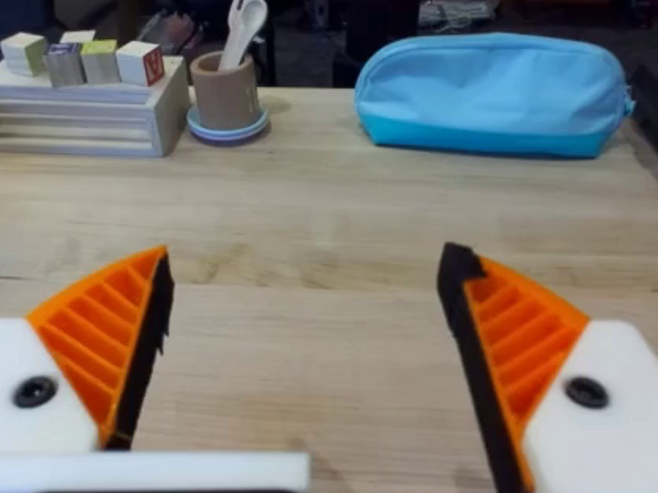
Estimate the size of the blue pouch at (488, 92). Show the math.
Physical size: about 24.1 cm
Edge pixels: (358, 82), (631, 103)
Size in pixels = sqrt((631 - 358)^2 + (103 - 82)^2) = 274 px
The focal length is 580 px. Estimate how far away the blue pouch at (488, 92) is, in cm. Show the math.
Distance = focal length * physical size / size in pixels = 580 * 24.1 / 274 = 51.0 cm
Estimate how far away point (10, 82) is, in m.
0.543
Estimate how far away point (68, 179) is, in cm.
50.9
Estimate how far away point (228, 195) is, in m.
0.487
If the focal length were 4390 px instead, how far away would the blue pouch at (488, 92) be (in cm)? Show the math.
Distance = focal length * physical size / size in pixels = 4390 * 24.1 / 274 = 386.1 cm
